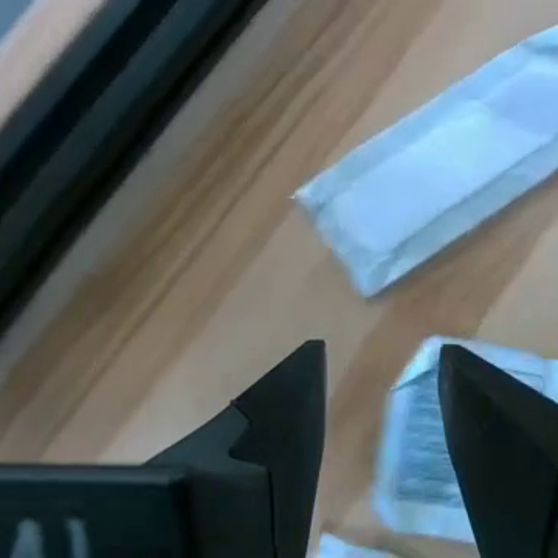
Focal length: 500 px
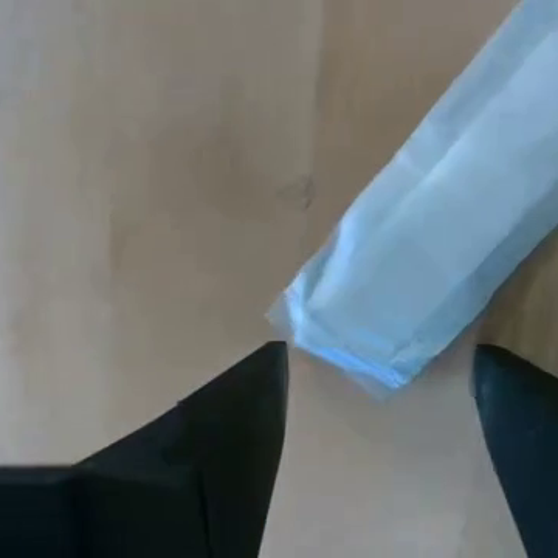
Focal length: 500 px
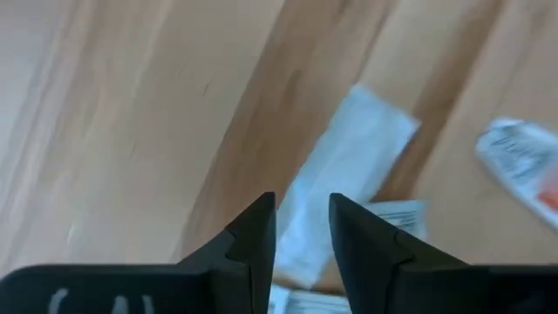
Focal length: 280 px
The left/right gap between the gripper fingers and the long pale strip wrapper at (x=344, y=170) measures 1.7 centimetres to the right.
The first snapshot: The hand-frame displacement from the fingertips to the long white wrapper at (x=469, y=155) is 2.1 centimetres to the right, 4.2 centimetres up and 3.4 centimetres forward.
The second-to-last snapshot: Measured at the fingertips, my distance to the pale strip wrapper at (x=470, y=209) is 3.8 centimetres.
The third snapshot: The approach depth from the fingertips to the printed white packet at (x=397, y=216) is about 1.3 centimetres.
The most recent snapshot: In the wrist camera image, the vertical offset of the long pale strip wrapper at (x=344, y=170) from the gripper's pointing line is 0.8 centimetres up.
